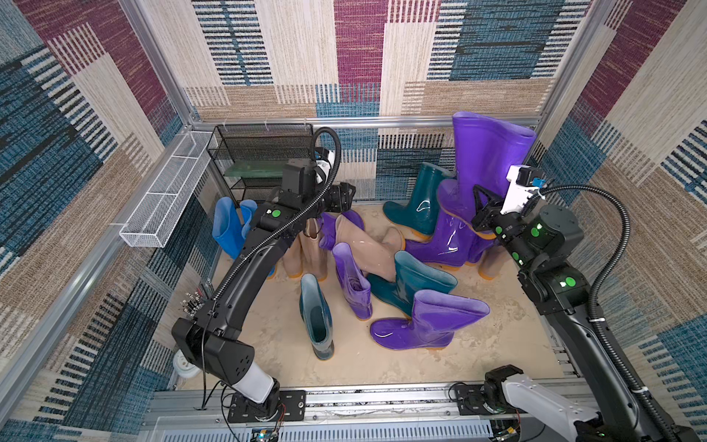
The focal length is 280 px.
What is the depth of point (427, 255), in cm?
100.7
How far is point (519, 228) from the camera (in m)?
0.516
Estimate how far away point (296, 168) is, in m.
0.516
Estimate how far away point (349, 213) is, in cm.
111.0
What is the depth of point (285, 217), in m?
0.498
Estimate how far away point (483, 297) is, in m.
0.947
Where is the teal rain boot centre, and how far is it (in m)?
(413, 274), 0.712 m
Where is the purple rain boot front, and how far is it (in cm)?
(449, 309), 63.7 cm
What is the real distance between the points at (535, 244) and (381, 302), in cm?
55.6
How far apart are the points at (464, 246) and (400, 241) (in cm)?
21.7
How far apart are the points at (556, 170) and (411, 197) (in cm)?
47.9
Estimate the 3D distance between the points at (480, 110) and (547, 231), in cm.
67.3
